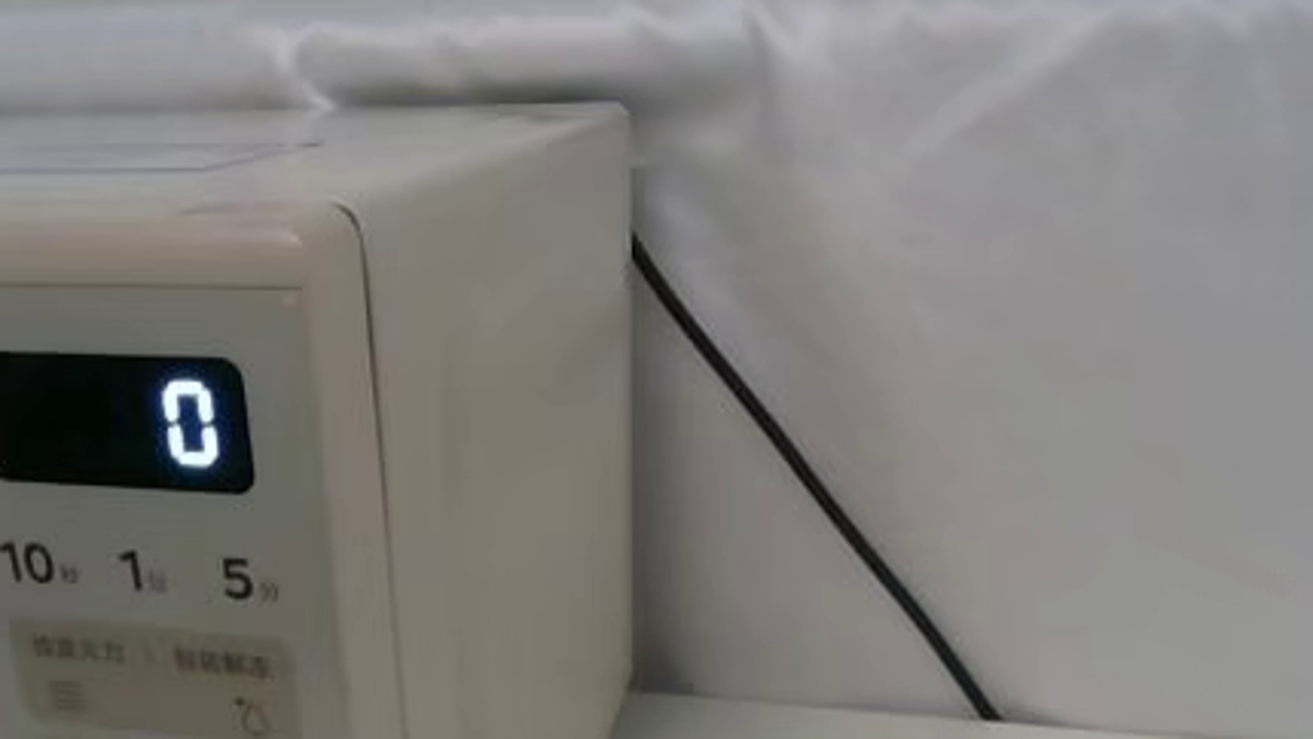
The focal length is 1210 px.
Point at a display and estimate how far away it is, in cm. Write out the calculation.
Position in the image: (62, 416)
Edge pixels: (108, 483), (111, 358)
Span in pixels = sqrt((111 - 108)^2 + (483 - 358)^2) = 125 px
True span: about 2.2 cm
Depth = focal length * true span / span in pixels = 1210 * 2.2 / 125 = 21.3 cm
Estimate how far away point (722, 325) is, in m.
0.477
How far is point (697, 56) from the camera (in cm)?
43.6
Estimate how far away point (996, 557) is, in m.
0.489
